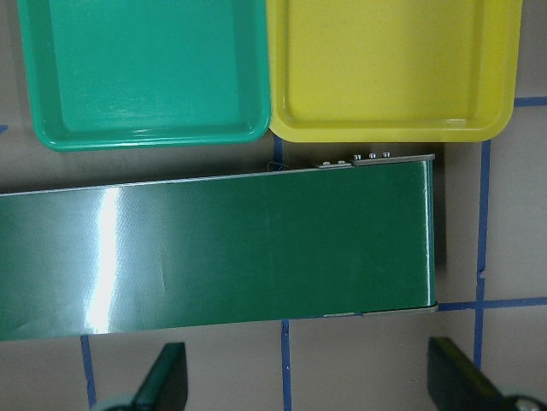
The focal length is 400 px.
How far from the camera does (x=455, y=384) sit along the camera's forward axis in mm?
122

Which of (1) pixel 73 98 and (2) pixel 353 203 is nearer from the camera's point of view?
(2) pixel 353 203

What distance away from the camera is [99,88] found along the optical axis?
43.1 cm

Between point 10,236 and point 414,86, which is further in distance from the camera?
point 414,86

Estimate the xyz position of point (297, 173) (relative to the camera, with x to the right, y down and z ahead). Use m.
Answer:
(0.019, -0.029, 0.386)

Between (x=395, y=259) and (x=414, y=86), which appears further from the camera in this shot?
(x=414, y=86)

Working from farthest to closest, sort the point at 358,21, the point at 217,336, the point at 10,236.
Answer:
1. the point at 217,336
2. the point at 358,21
3. the point at 10,236

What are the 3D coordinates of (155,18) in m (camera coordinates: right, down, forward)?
(-0.130, -0.196, 0.419)

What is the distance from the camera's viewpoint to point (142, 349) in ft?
1.599

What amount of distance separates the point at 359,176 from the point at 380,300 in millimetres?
130

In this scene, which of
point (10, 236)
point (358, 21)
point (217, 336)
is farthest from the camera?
point (217, 336)

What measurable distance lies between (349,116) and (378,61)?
0.066 meters

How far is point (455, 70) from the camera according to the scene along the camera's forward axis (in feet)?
1.427

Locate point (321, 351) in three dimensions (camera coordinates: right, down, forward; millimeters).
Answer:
(54, 185, 492)

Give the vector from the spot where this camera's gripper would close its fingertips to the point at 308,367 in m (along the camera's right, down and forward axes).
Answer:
(0.026, 0.147, 0.335)

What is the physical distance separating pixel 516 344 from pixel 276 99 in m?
0.425

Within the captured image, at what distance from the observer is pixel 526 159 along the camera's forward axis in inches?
17.94

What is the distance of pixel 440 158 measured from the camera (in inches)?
17.83

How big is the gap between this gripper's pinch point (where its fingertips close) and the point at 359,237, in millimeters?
249

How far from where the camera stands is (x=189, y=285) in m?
0.403

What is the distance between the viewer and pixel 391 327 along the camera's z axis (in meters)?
0.488

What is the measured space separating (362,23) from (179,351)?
398 mm

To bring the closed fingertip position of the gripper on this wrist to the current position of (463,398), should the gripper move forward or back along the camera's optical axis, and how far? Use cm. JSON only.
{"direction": "back", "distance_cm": 4.2}

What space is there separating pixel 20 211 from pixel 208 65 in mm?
241

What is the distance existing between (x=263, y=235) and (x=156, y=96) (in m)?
0.194

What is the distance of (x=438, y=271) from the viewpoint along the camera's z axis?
1.563 ft

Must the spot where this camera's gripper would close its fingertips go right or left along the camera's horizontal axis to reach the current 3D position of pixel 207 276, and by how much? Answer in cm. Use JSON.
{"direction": "left", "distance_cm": 8.3}
